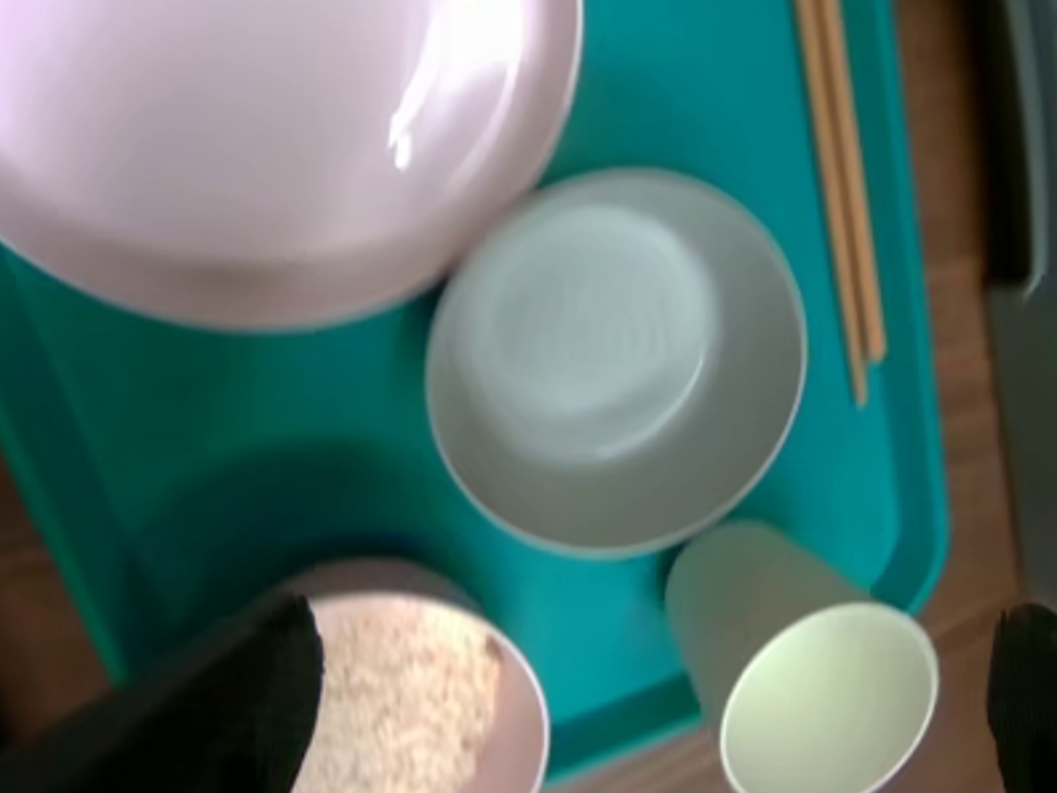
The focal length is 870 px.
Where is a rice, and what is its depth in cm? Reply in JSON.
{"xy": [409, 650], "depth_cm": 29.9}
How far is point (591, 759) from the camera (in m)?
0.34
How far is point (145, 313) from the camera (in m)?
0.26
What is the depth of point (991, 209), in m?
0.35
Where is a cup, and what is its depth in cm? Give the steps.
Location: (812, 671)
Opposite edges: (700, 697), (907, 619)
Span in the image = sqrt((907 - 700)^2 + (697 - 619)^2) = 221 px
True span ≈ 7.1 cm
Depth = focal length * true span / span in the image = 870 * 7.1 / 221 = 28.0 cm
